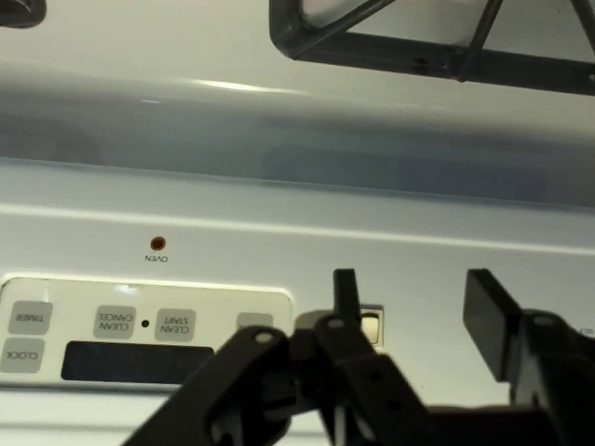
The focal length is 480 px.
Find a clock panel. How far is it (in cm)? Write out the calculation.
Location: (79, 329)
Edge pixels: (135, 389), (140, 283)
Apparent span = √((140 - 135)² + (389 - 283)²) = 106 px
True span ≈ 5.2 cm
Depth = focal length × true span / apparent span = 480 × 5.2 / 106 = 23.5 cm
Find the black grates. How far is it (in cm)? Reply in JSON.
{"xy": [515, 70], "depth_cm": 35.1}
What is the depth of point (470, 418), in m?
0.094
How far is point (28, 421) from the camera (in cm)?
22.3
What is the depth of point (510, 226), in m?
0.285
